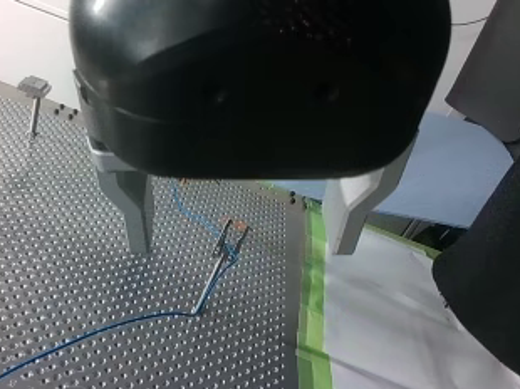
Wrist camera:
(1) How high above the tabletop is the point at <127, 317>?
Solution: It's 0.0 cm up.
